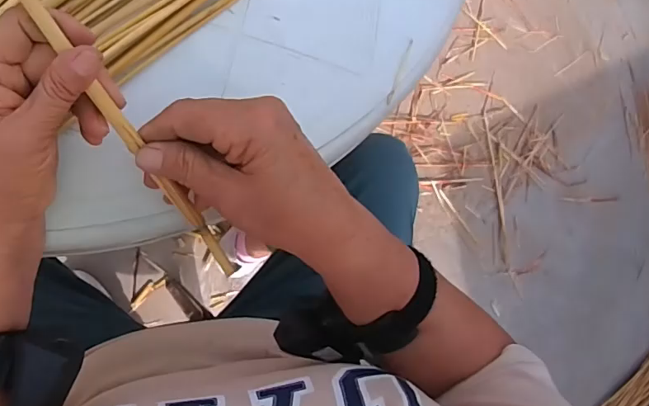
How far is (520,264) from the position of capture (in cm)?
133.2

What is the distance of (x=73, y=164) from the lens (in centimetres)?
26.2

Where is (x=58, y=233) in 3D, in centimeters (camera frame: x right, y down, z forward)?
(-15.7, 2.1, 27.5)

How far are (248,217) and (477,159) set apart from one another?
44.95 inches

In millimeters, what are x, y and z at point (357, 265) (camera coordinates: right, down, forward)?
(19, 33, 273)

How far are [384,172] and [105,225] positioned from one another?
377 mm

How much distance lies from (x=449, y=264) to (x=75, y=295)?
949 mm

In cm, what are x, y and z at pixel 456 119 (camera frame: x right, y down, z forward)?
(34.7, -19.5, 126.0)

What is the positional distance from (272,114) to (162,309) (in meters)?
0.825

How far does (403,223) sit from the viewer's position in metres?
0.608

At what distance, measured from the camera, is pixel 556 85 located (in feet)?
4.816

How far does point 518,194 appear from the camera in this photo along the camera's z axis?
4.343ft

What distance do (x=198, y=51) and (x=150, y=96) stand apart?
0.045m

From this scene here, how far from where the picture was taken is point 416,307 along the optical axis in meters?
0.311

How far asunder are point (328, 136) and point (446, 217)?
37.29 inches

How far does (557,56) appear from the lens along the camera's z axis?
1.489m

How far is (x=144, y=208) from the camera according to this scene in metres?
0.282

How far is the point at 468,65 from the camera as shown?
1.327 meters
